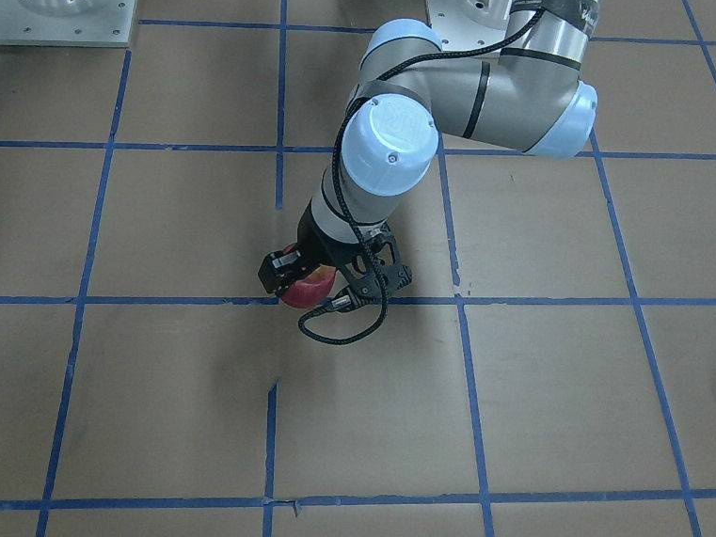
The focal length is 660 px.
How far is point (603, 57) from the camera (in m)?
1.09
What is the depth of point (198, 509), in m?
0.72
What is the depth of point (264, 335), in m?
0.83
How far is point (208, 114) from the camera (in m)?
0.99
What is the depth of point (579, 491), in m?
0.76
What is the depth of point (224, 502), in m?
0.73
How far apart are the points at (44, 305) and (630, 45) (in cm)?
99.5
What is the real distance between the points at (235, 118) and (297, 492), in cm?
53.3
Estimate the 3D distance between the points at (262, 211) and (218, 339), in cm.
19.2
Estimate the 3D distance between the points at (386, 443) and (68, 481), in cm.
36.2
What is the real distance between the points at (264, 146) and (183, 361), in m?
0.34
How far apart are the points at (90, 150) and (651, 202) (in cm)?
81.8
